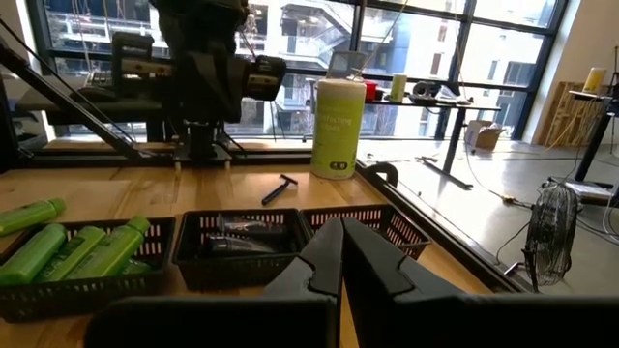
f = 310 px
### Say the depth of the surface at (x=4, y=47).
Close to 53.0 cm.

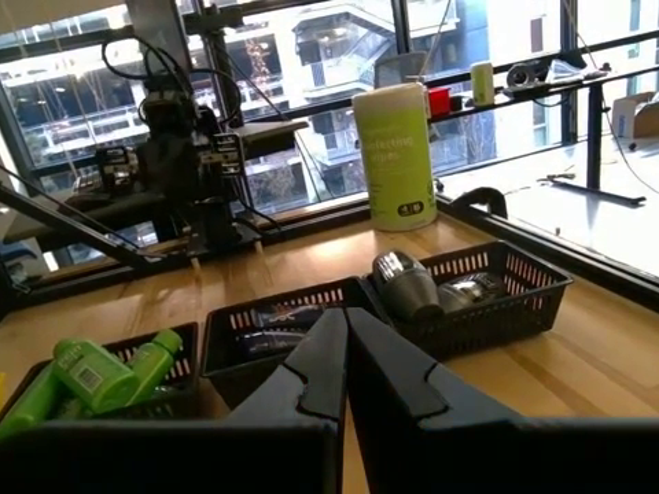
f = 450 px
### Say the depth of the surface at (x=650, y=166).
Close to 333.5 cm.

